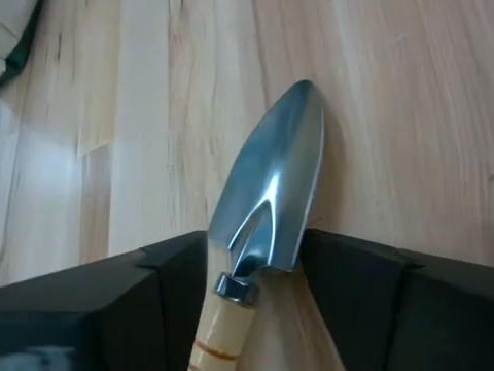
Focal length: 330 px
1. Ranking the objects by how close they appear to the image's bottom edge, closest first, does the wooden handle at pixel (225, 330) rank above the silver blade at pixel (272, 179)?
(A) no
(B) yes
B
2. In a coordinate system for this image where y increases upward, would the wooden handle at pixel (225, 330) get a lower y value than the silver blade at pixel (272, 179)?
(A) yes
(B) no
A
